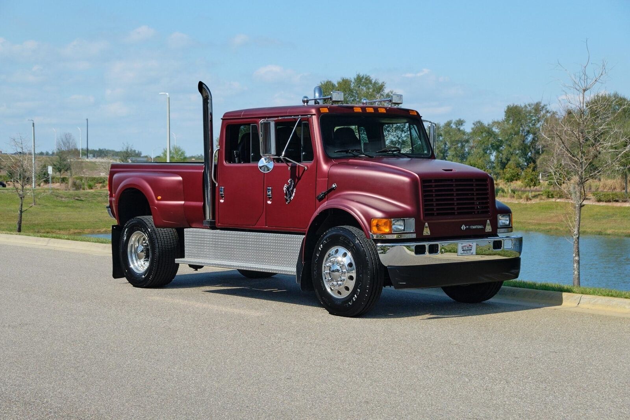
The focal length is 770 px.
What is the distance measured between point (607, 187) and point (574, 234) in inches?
1545

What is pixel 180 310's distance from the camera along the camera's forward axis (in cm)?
932

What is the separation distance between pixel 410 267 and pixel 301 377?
264 centimetres

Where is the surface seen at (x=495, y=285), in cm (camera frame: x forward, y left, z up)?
(948, -222, -93)

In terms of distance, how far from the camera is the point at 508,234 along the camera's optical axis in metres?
9.56

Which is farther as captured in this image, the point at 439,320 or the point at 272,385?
the point at 439,320

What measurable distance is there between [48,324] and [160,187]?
3382mm

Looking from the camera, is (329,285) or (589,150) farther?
(589,150)

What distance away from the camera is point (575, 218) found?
20.9 metres

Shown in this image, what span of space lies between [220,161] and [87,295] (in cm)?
257

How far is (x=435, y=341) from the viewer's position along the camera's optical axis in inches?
291

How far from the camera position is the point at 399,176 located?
27.8ft

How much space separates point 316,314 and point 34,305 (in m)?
3.58

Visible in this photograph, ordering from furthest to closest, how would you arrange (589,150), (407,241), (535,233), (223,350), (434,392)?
(535,233) > (589,150) > (407,241) > (223,350) > (434,392)

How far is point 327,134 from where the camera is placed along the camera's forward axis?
9508 mm

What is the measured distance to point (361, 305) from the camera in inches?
331

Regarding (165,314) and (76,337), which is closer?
(76,337)

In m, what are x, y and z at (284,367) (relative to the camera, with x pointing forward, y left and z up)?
(6.34, 0.25, -1.29)

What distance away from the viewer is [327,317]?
28.8ft

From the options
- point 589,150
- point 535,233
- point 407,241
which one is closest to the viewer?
point 407,241

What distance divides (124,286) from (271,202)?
10.5ft

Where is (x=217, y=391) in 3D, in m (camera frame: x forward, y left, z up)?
(5.63, 0.71, -1.32)

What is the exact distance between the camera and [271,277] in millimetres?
12922
